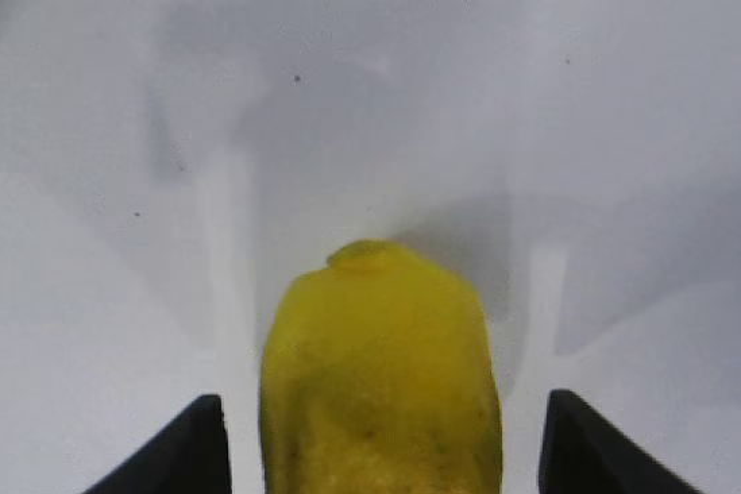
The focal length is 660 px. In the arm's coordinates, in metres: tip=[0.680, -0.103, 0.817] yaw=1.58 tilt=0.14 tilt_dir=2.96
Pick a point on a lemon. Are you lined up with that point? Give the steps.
Lemon: pixel (379, 464)
Where the gripper would land: (382, 438)
Offset right in the picture ≈ -0.001 m
Offset up in the picture ≈ 0.008 m (measured in the arm's xy plane; from this camera angle, the point appears below the landing spot)
Picture right, in the arm's axes = (cos(yaw), sin(yaw)) = (cos(1.58), sin(1.58)) = (-0.009, 1.000)
Picture up, in the arm's axes = (-sin(yaw), cos(yaw)) = (-1.000, -0.009)
Move = offset right * picture right + offset up * picture up = -0.001 * (-0.009, 1.000) + 0.008 * (-1.000, -0.009) = (-0.008, -0.001) m
Target = tip + move = (0.680, -0.103) + (-0.008, -0.001) = (0.672, -0.104) m
Distance to move = sqrt((-0.008)^2 + (-0.001)^2) = 0.008 m
Lined up (within 0.02 m)? 0.008 < 0.02, so yes
